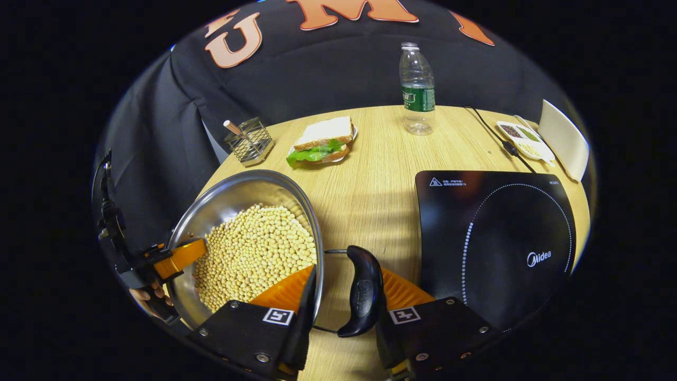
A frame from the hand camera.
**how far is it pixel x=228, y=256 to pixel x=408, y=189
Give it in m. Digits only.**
0.276

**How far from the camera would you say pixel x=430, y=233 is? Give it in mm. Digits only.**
125

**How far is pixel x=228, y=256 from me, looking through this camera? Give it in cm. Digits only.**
18.9

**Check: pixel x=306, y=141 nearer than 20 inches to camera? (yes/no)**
yes

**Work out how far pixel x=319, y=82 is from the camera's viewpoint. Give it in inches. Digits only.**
17.5

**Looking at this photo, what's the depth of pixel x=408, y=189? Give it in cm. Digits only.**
21.8

